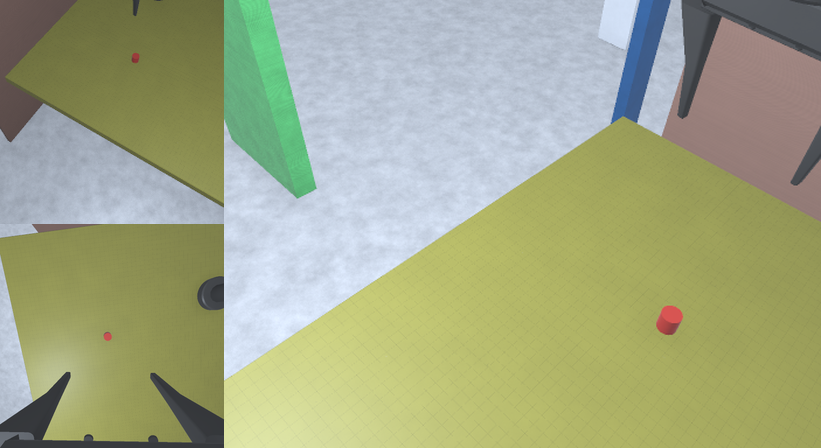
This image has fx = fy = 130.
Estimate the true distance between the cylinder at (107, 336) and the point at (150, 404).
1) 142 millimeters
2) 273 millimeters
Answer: 2)
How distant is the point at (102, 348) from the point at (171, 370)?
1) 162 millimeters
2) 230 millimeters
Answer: 2)
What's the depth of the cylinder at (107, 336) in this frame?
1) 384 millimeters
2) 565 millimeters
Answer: 1)
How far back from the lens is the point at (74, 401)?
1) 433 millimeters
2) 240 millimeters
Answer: 1)
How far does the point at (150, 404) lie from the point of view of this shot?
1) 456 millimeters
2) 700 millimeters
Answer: 1)
